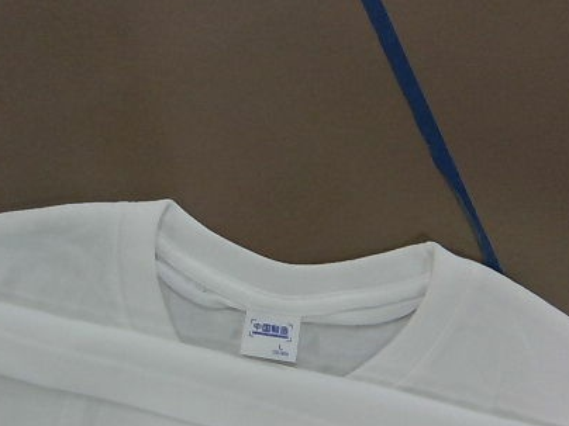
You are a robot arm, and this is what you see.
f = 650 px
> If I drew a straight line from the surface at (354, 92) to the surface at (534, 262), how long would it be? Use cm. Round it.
about 14 cm
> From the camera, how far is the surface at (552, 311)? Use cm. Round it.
about 37 cm
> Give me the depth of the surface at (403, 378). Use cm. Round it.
about 37 cm
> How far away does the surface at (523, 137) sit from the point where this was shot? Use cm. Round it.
about 36 cm
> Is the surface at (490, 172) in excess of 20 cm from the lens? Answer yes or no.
yes
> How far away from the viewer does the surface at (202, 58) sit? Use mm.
about 337 mm
